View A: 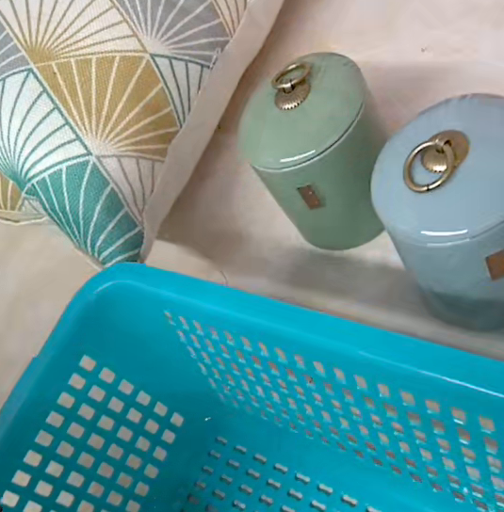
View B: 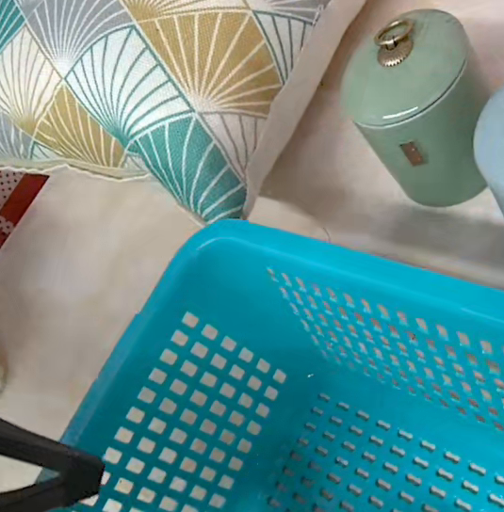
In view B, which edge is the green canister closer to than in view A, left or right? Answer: right
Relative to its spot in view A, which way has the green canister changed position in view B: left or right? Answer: right
